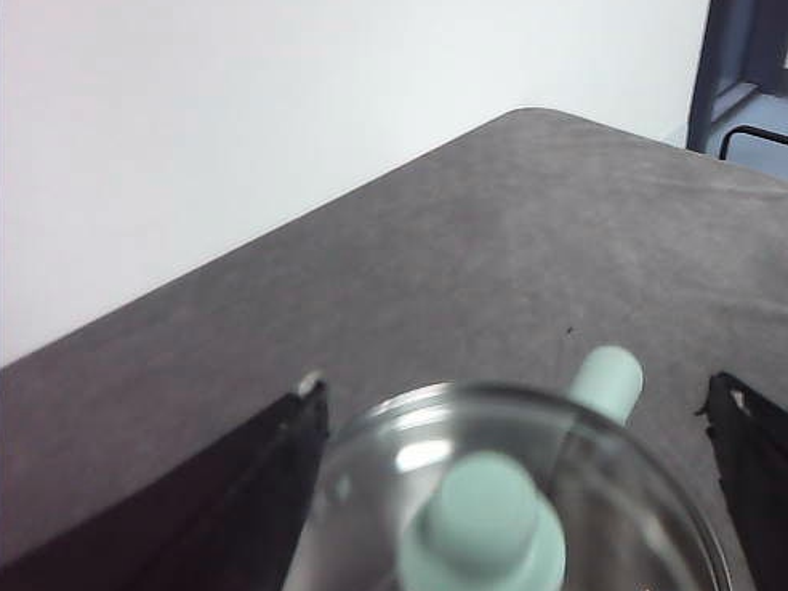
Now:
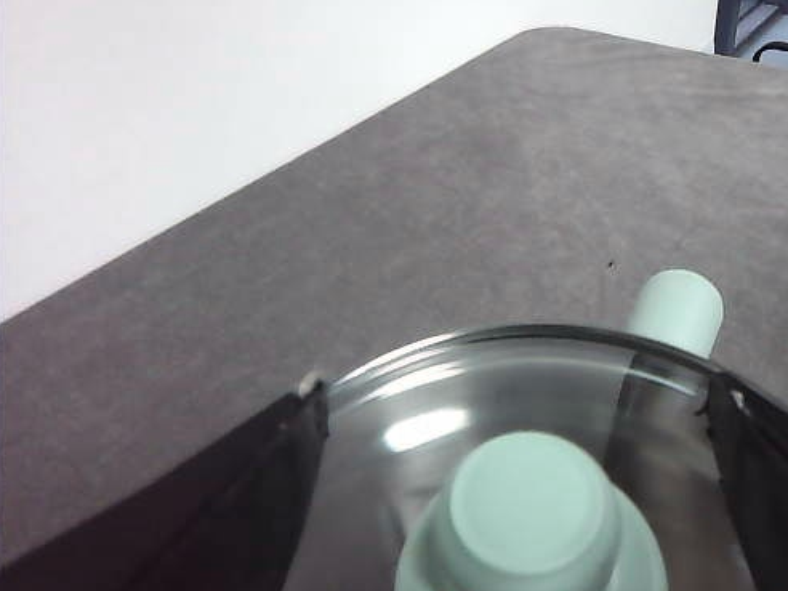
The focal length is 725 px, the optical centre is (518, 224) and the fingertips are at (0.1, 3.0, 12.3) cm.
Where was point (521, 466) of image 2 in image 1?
[488, 475]
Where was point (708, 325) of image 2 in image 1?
[629, 397]
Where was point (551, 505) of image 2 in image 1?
[503, 502]
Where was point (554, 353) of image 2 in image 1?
[514, 410]
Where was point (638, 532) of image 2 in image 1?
[550, 527]
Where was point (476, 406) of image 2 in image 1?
[457, 443]
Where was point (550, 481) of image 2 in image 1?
[504, 488]
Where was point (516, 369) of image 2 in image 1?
[487, 419]
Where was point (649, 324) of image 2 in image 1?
[585, 390]
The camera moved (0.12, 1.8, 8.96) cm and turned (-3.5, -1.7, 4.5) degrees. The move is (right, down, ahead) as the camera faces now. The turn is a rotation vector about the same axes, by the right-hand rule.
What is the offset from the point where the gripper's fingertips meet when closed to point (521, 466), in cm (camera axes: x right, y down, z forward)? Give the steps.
In image 1: (488, 475)
Lens distortion: small
With the camera's turn undone = (488, 475) rotated by (3.5, 1.7, -4.5) degrees = (528, 427)
Disparity in y = 427 − 466 = -39 px
Pixels from centre = 427 − 224 = 203 px
Depth = (focal length × move down − pixels from centre × move ahead) ÷ disparity = (725 × 1.8 − 203 × 8.96) ÷ (-39) = (1305 − 1818.88) ÷ (-39) = -513.88 ÷ (-39) = 13.2 cm
Right of the camera = (x − centre x) × depth ÷ focal length = (521 − 518) × 13.2 ÷ 725 = 0.1 cm
Down from the camera = (y − centre y) × depth ÷ focal length = (466 − 224) × 13.2 ÷ 725 = 4.4 cm
Offset = (right, down, depth) − fingertips = (0.1, 4.4, 13.2) − (0.1, 3.0, 12.3) = (0.0, 1.4, 0.9) cm
Would closing now pinch that exact spot? maybe
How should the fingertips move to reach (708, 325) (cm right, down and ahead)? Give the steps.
In image 1: (629, 397)
Lens distortion: small
With the camera's turn undone = (629, 397) rotated by (3.5, 1.7, -4.5) degrees = (661, 342)
Disparity in x = 661 − 708 = -47 px
Pixels from centre = 661 − 518 = 143 px
Depth = (focal length × move right − pixels from centre × move ahead) ÷ disparity = (725 × 0.12 − 143 × 8.96) ÷ (-47) = (87 − 1281.28) ÷ (-47) = -1194.28 ÷ (-47) = 25.4 cm
Right of the camera = (x − centre x) × depth ÷ focal length = (708 − 518) × 25.4 ÷ 725 = 6.7 cm
Down from the camera = (y − centre y) × depth ÷ focal length = (325 − 224) × 25.4 ÷ 725 = 3.5 cm
Offset = (right, down, depth) − fingertips = (6.7, 3.5, 25.4) − (0.1, 3.0, 12.3) = (6.6, 0.5, 13.1) cm
Would closing now pinch that exact spot? no
